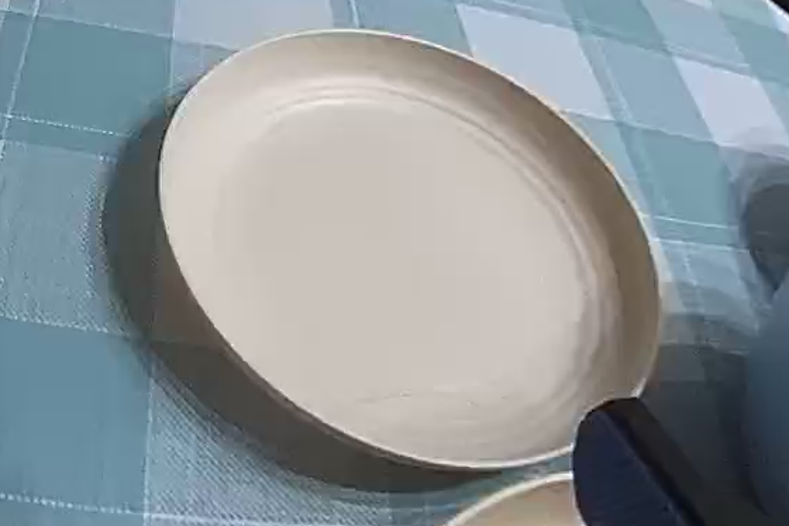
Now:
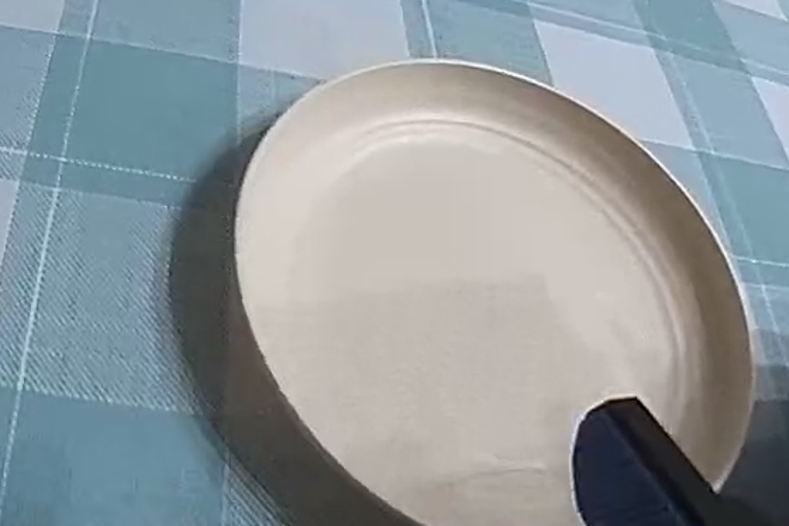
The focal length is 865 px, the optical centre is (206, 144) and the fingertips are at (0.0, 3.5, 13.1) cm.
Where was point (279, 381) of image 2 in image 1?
[204, 308]
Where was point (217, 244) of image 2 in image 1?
[146, 188]
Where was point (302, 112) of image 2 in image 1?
[225, 72]
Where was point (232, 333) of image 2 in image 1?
[159, 264]
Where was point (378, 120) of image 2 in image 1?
[299, 83]
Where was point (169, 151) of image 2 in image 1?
[107, 111]
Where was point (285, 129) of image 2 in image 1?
[208, 86]
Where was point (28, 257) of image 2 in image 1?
out of view
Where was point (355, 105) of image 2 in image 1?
[277, 68]
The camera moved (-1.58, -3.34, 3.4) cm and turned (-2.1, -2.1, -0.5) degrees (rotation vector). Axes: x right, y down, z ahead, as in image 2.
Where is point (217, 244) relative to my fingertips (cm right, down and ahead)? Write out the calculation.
In image 1: (146, 188)
Lens distortion: small
With the camera's turn undone = (146, 188) rotated by (2.1, 2.1, 0.5) degrees = (178, 156)
Parallax in y = 156 - 244 = -88 px
Pixels from centre = 156 - 144 = 12 px
Depth = (focal length · move down - pixels from centre · move ahead) / parallax = (865 · (-3.34) - 12 · 3.4) / (-88) = (-2889.1 - 40.8) / (-88) = -2929.9 / (-88) = 33.3 cm
Right of the camera = (x - centre x) · depth / focal length = (217 - 206) · 33.3 / 865 = 0.4 cm
Down from the camera = (y - centre y) · depth / focal length = (244 - 144) · 33.3 / 865 = 3.8 cm
Offset = (right, down, depth) - fingertips = (0.4, 3.8, 33.3) - (0.0, 3.5, 13.1) = (0.4, 0.3, 20.2) cm
Would closing now pinch that exact spot? no
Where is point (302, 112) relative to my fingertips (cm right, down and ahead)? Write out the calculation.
In image 1: (225, 72)
Lens distortion: small
With the camera's turn undone = (225, 72) rotated by (2.1, 2.1, 0.5) degrees = (258, 40)
Parallax in y = 40 - 112 = -72 px
Pixels from centre = 40 - 144 = -104 px
Depth = (focal length · move down - pixels from centre · move ahead) / parallax = (865 · (-3.34) - (-104) · 3.4) / (-72) = (-2889.1 - (-353.6)) / (-72) = -2535.5 / (-72) = 35.2 cm
Right of the camera = (x - centre x) · depth / focal length = (302 - 206) · 35.2 / 865 = 3.9 cm
Down from the camera = (y - centre y) · depth / focal length = (112 - 144) · 35.2 / 865 = -1.3 cm
Offset = (right, down, depth) - fingertips = (3.9, -1.3, 35.2) - (0.0, 3.5, 13.1) = (3.9, -4.8, 22.1) cm
Would closing now pinch that exact spot? no
